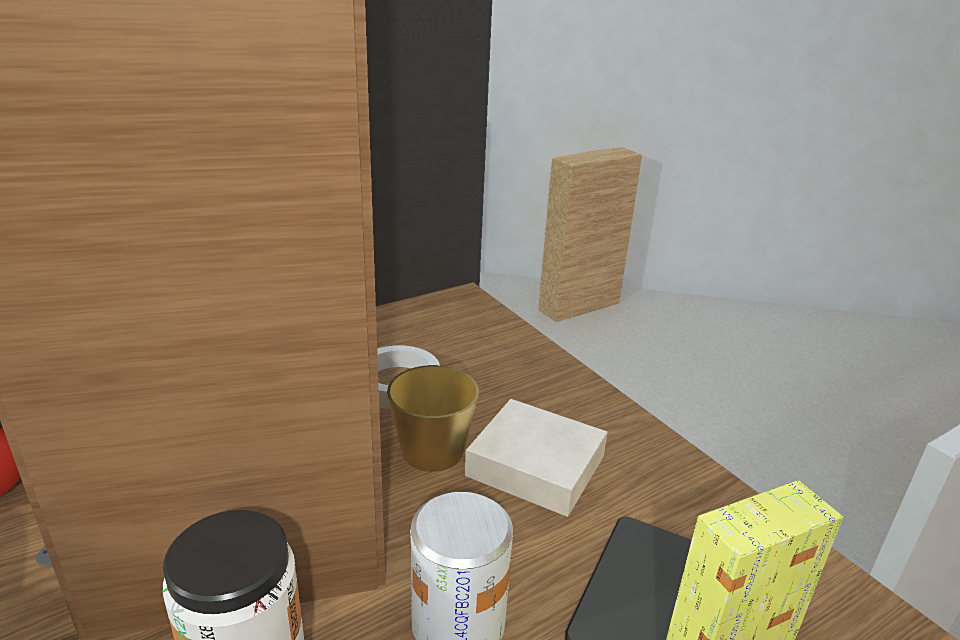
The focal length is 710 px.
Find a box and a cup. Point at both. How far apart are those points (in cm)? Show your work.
Box: pixel (536, 456), depth ~ 69.7 cm
Cup: pixel (432, 398), depth ~ 76.2 cm
Offset in the image plane ~ 11.7 cm
Depth offset = 76.2 - 69.7 = 6.5 cm
Straight-line distance = sqrt(offset in the image plane**2 + depth offset**2) = sqrt(11.7**2 + 6.5**2) = 13.4 cm
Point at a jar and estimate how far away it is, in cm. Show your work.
Location: (232, 580)
Opposite edges: (164, 575), (295, 575)
Apparent size = 295 - 164 = 131 px
Physical size ~ 7.6 cm
Depth = focal length * physical size / apparent size = 710 * 7.6 / 131 = 41.2 cm
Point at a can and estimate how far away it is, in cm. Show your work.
Location: (460, 568)
Opposite edges: (411, 566), (509, 566)
Apparent size = 509 - 411 = 98 px
Physical size ~ 6.9 cm
Depth = focal length * physical size / apparent size = 710 * 6.9 / 98 = 50.0 cm
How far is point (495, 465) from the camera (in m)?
0.692
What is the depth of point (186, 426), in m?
0.474
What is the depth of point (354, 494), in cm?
53.9
